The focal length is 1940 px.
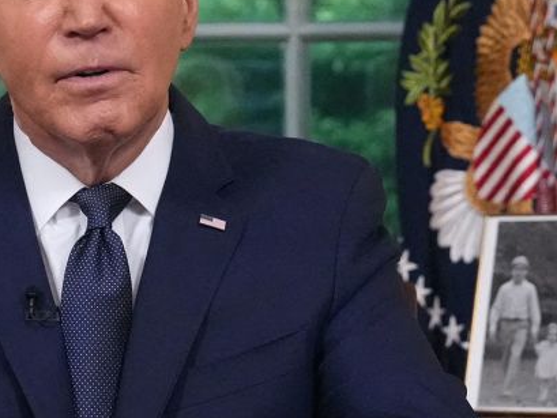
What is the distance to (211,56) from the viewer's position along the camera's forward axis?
4360mm

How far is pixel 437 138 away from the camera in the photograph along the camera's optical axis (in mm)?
3884

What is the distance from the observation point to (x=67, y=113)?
2.13 m

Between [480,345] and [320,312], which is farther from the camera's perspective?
[480,345]

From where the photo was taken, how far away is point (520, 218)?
3574mm

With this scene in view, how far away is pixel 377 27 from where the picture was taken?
4.34m

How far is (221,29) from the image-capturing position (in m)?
4.33

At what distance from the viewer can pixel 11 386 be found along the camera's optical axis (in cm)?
203

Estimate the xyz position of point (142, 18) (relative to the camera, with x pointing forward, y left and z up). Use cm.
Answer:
(213, 15, 21)

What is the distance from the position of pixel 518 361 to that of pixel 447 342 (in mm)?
376

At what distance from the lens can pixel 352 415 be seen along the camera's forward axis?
2052 mm

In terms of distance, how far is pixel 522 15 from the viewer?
3.84 m

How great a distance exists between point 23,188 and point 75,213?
66mm

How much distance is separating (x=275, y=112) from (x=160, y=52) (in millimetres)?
2203

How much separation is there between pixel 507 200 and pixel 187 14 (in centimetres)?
166

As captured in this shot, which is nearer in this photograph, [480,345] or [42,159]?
[42,159]

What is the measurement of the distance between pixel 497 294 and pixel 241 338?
1.49 m

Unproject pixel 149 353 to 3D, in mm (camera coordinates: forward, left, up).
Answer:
(2032, 136, -152)

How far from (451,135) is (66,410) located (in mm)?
1977

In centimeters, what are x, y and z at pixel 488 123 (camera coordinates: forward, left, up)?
(384, -41, 17)

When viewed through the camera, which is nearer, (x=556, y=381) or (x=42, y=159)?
(x=42, y=159)
